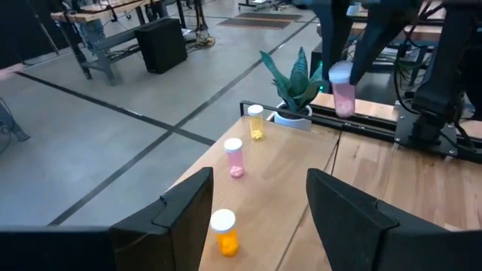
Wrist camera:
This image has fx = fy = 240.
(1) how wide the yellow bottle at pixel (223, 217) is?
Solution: About 2.2 cm.
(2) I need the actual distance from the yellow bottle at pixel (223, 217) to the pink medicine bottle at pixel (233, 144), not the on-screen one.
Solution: About 12.1 cm.
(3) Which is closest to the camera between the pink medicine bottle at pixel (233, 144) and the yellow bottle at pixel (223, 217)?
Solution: The yellow bottle.
